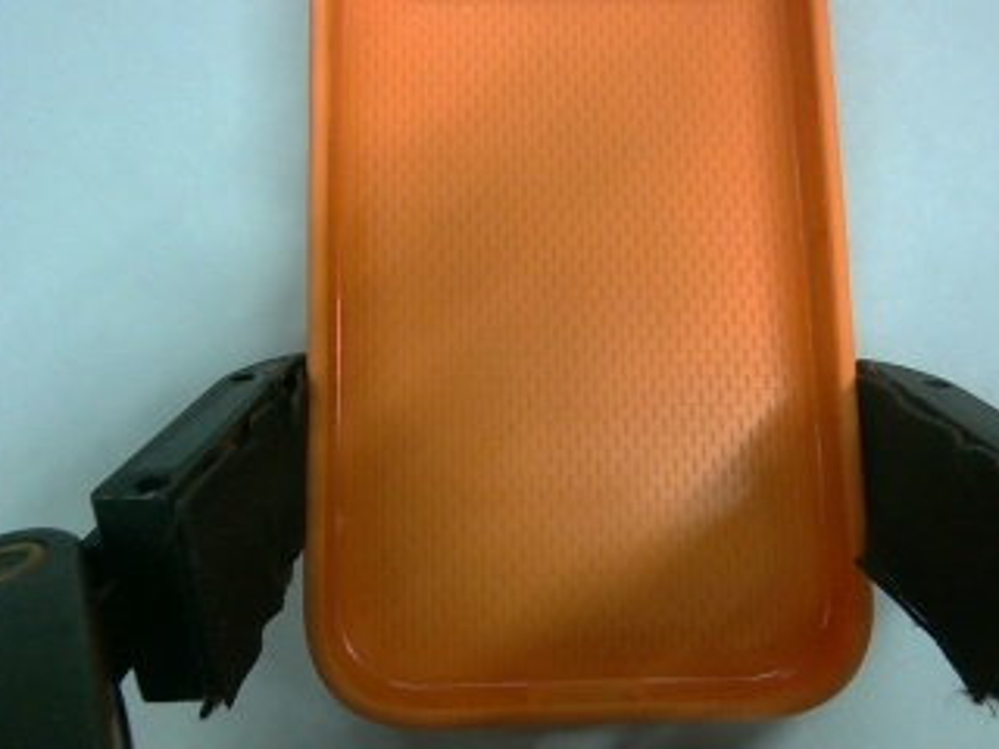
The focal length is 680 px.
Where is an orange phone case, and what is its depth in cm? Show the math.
Position in the image: (585, 510)
Opposite edges: (310, 362), (850, 362)
Span in pixels = 850 − 310 = 540 px
Real span ≈ 6.8 cm
Distance = focal length × real span / span in pixels = 680 × 6.8 / 540 = 8.6 cm
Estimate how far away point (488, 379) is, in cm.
8.8
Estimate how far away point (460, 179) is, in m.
0.091
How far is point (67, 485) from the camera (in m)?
0.114
